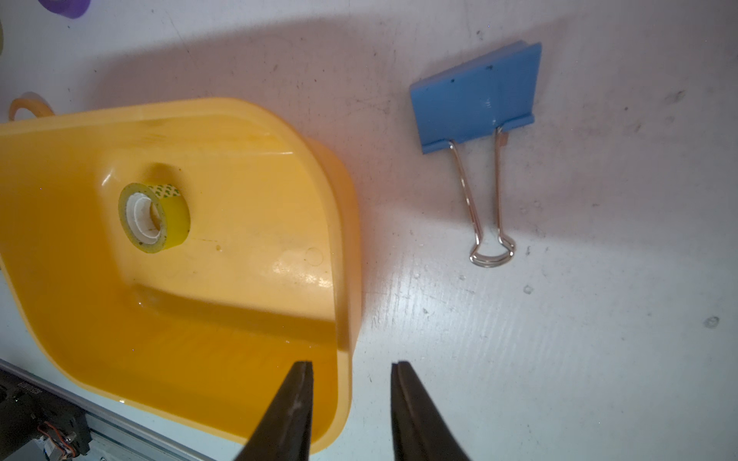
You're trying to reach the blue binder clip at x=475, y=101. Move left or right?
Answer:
right
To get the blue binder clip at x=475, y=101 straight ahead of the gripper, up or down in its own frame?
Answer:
up
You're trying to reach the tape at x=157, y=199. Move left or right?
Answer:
left
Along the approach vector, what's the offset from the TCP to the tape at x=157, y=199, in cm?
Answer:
approx. 10.6 cm
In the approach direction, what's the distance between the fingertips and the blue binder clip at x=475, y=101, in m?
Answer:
approx. 0.064 m
